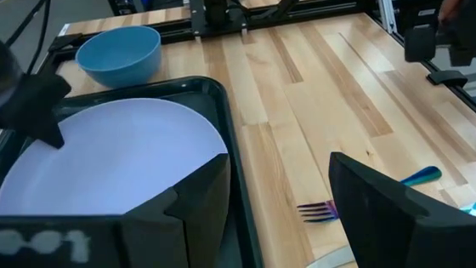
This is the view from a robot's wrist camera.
what's the side-to-side gap from the fingers to the tray at <195, 92>
Report lengths in mm.
left 122
